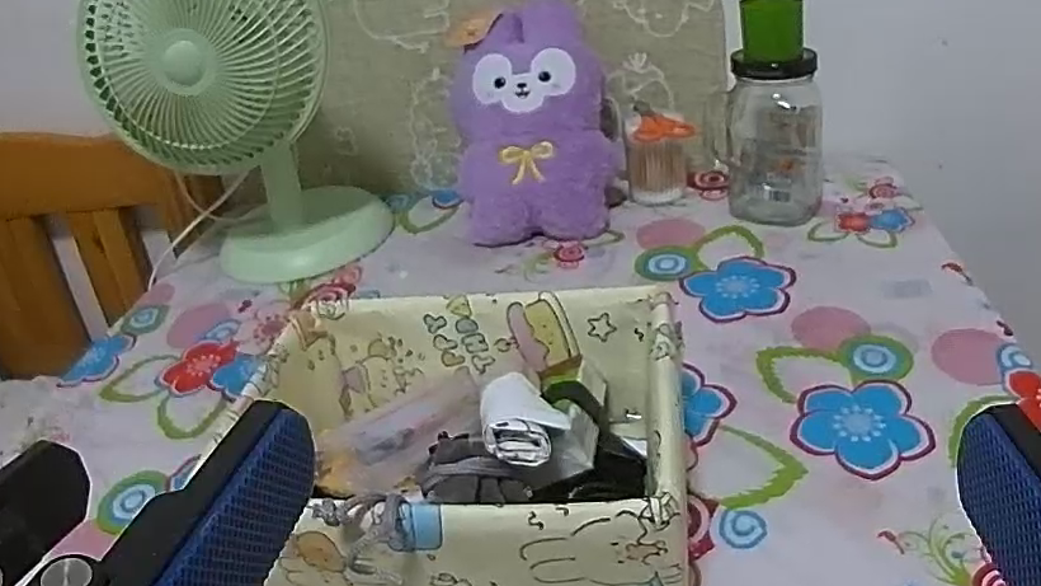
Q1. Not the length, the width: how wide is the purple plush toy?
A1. Roughly 0.124 m.

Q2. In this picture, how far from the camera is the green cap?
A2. The green cap sits about 0.599 m away.

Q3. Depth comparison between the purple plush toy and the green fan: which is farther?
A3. The purple plush toy lies farther out.

